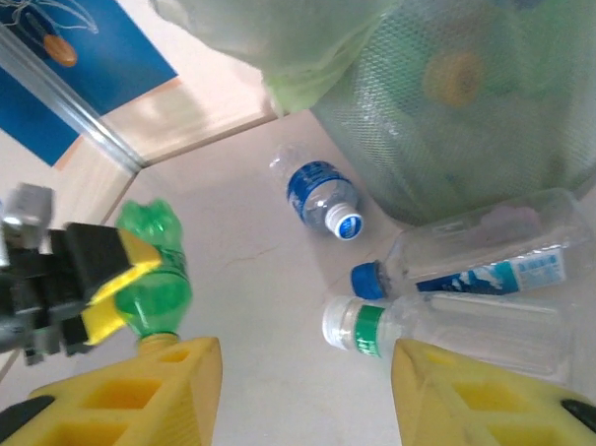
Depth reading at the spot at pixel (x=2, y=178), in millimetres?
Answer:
684mm.
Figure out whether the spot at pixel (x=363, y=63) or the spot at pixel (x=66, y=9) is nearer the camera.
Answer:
The spot at pixel (x=363, y=63).
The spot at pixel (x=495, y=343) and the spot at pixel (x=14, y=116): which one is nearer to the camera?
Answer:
The spot at pixel (x=495, y=343).
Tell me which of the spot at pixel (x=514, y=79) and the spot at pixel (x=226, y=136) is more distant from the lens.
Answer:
The spot at pixel (x=226, y=136).
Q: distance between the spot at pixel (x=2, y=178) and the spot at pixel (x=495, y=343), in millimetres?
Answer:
802mm.
